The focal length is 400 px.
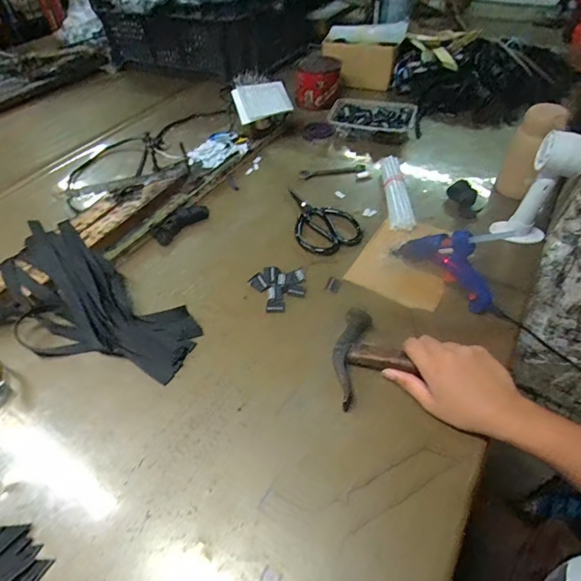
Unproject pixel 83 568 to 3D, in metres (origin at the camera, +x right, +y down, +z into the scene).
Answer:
(-0.180, 0.242, 0.352)

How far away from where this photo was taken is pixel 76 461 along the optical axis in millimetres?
415

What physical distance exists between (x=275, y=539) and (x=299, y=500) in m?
0.039

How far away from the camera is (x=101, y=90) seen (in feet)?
4.225

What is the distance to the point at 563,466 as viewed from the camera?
36.8cm

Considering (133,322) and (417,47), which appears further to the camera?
(417,47)

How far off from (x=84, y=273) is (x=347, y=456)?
407 millimetres

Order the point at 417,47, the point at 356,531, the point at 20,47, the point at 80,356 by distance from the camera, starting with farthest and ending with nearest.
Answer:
the point at 20,47
the point at 417,47
the point at 80,356
the point at 356,531

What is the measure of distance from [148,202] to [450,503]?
23.14 inches

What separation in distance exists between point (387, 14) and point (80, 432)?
1.186m

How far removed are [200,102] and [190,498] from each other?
997mm

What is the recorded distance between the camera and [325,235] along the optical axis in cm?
63.9

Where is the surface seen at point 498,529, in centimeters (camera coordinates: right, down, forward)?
(26.9, 30.9, 52.2)

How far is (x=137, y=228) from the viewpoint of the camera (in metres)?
0.633

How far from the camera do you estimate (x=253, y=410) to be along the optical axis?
1.464ft

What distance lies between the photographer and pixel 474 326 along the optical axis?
20.34 inches

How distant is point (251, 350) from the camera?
19.79 inches

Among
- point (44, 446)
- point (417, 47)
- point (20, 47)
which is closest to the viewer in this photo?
point (44, 446)

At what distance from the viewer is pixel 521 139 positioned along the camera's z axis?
0.646 metres

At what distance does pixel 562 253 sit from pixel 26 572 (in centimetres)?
72.9

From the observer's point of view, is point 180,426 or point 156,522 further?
point 180,426

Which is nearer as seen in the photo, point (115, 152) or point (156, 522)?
point (156, 522)

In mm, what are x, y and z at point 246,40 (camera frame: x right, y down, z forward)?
(-109, -613, 991)
